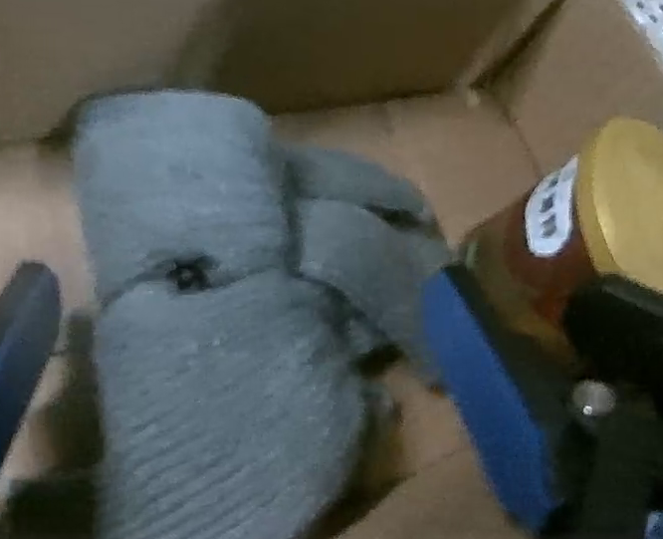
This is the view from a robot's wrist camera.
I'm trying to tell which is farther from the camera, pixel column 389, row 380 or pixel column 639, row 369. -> Pixel column 389, row 380.
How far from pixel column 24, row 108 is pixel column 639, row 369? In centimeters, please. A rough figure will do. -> About 14 cm.
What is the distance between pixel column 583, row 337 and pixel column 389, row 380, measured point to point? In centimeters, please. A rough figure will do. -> About 6 cm.
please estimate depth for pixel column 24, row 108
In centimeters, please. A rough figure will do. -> About 12 cm.
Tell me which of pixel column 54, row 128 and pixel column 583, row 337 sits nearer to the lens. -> Pixel column 583, row 337.
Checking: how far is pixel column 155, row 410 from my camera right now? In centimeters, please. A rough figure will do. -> About 10 cm.
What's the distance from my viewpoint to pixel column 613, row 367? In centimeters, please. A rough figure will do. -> About 11 cm.
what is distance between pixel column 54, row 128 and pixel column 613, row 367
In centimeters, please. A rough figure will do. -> About 14 cm.
